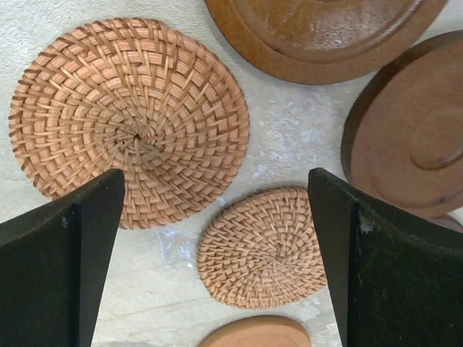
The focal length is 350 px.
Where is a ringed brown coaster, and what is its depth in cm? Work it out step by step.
Position in the image: (126, 95)
Edge pixels: (22, 76), (240, 164)
Apparent size = sqrt((240 - 22)^2 + (164 - 76)^2) = 235 px
Real size: about 10.5 cm
Depth = focal length * real size / apparent size = 350 * 10.5 / 235 = 15.6 cm
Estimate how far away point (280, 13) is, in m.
0.142
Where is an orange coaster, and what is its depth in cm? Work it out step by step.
Position in the image: (272, 331)
Edge pixels: (216, 331), (304, 331)
Apparent size = 304 - 216 = 88 px
Real size: about 6.6 cm
Depth = focal length * real size / apparent size = 350 * 6.6 / 88 = 26.2 cm
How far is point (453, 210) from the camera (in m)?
0.226
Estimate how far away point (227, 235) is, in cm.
19.9
